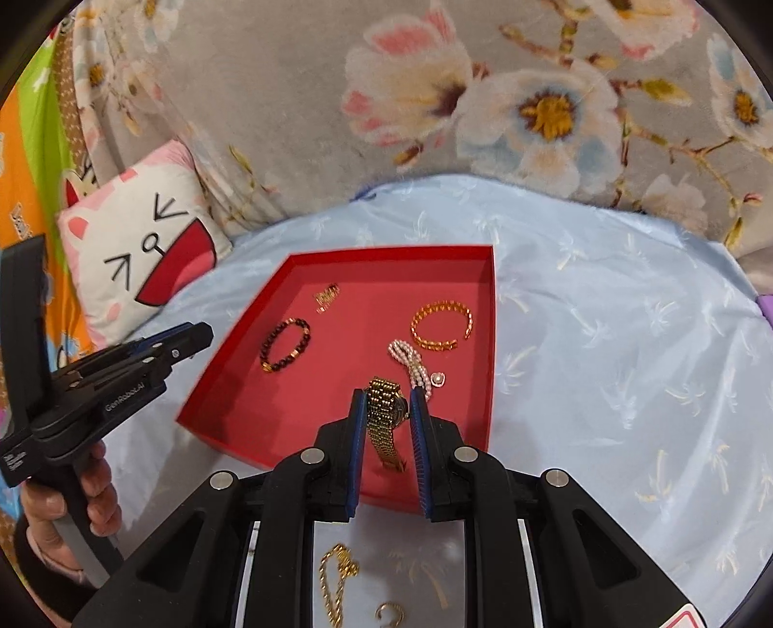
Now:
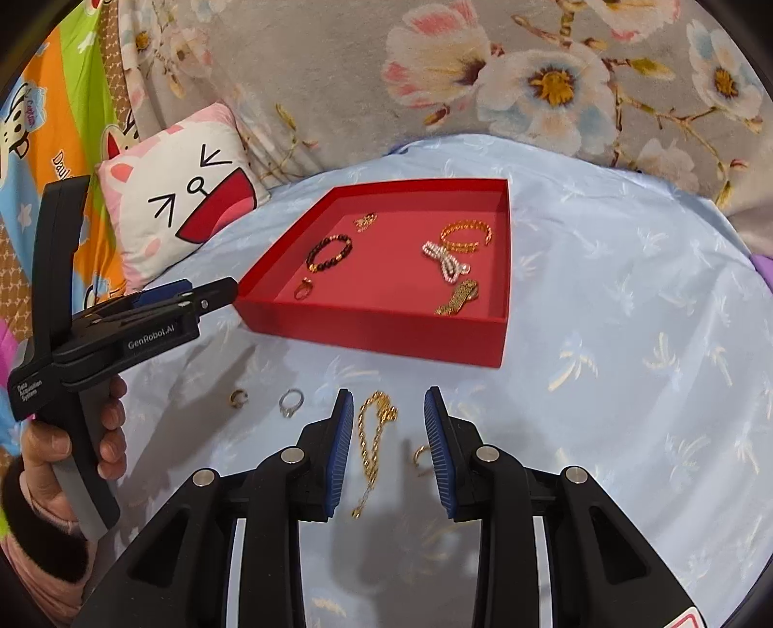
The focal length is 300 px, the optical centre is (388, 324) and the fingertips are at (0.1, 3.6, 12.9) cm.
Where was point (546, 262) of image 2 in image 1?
[536, 362]
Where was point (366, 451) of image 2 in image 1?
[330, 602]
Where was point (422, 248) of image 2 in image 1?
[389, 348]
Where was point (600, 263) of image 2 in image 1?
[599, 353]
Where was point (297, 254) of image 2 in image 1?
[252, 343]
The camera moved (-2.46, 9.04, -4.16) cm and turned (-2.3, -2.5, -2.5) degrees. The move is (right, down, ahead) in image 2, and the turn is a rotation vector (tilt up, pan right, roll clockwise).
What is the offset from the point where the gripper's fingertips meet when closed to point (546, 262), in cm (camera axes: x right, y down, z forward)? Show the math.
Same point in image 1: (536, 362)
Lens distortion: too large to triangulate
Depth ≈ 26.6 cm
Right of the camera ≈ 15.8 cm
Down from the camera ≈ -6.3 cm
Offset = (right, down, depth) - fingertips = (15.8, -6.3, 26.6) - (0.1, 3.6, 12.9) = (15.7, -9.9, 13.7) cm
Between the fingers? no
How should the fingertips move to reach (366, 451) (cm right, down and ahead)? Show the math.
Same point in image 1: (330, 602)
Lens distortion: too large to triangulate
Depth ≈ 17.7 cm
Right of the camera ≈ -1.4 cm
Down from the camera ≈ 8.0 cm
Offset = (right, down, depth) - fingertips = (-1.4, 8.0, 17.7) - (0.1, 3.6, 12.9) = (-1.5, 4.4, 4.8) cm
Between the fingers? no
